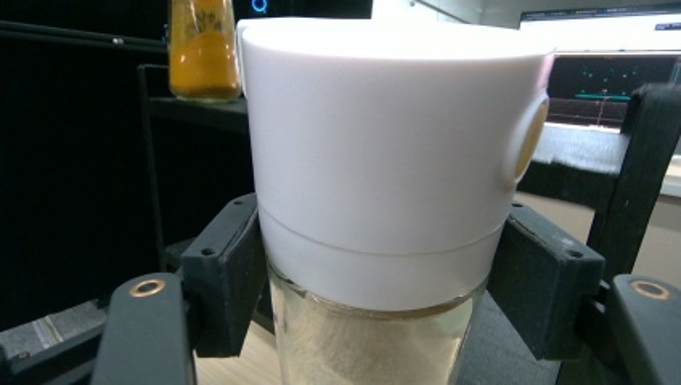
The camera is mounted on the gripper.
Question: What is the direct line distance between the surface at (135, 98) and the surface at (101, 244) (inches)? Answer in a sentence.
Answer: The direct distance between the surface at (135, 98) and the surface at (101, 244) works out to 17.6 in.

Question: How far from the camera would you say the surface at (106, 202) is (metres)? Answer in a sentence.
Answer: In camera coordinates, the surface at (106, 202) has a depth of 1.024 m.

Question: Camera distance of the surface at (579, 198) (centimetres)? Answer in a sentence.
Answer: Relative to the camera, the surface at (579, 198) sits at a depth of 12.5 cm.

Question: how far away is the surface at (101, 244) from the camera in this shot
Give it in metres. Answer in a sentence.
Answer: Looking through the camera, the surface at (101, 244) is about 1.039 m away.

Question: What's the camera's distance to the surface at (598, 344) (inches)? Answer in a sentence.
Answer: From the viewpoint of this photo, the surface at (598, 344) is 2.7 in away.

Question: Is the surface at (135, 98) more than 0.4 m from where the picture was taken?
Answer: Yep.

